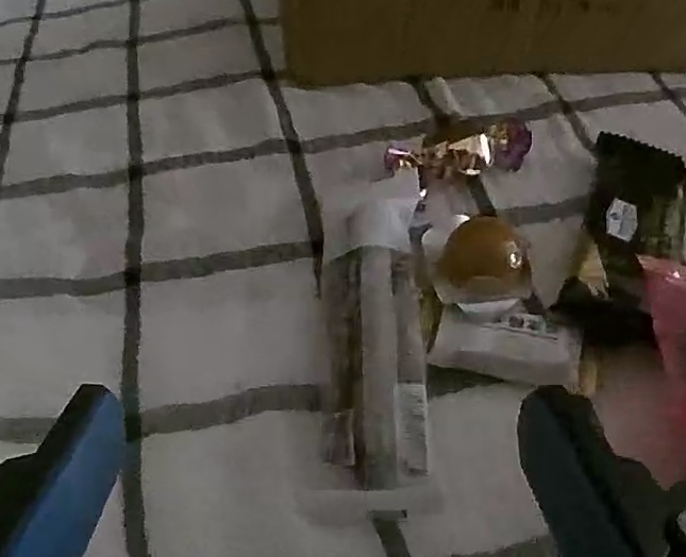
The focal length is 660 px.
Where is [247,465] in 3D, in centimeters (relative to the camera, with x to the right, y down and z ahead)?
(-2.4, 4.7, 16.0)

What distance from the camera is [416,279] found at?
0.611 ft

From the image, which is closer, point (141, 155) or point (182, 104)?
point (141, 155)

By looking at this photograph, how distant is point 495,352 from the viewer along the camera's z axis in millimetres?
170

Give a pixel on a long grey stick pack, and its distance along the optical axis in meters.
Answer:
(374, 360), 0.163 meters

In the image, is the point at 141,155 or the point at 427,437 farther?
the point at 141,155

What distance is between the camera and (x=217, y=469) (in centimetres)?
15.9

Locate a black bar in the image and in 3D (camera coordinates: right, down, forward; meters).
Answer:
(632, 233), at (0.093, -0.013, 0.196)

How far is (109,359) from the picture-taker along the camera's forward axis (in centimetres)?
18.0

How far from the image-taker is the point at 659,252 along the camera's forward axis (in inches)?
7.53

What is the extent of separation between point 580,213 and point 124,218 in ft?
0.516

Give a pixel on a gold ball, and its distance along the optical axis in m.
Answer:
(482, 258), 0.185 m

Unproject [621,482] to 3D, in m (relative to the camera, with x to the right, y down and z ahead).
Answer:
(0.038, 0.029, 0.082)

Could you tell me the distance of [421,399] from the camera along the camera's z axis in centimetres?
15.8

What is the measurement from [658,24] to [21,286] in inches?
10.87

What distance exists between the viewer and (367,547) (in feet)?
0.479

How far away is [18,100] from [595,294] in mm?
257

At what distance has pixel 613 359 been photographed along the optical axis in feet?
0.574

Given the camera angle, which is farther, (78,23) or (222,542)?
(78,23)

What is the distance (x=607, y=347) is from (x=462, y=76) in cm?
14.1
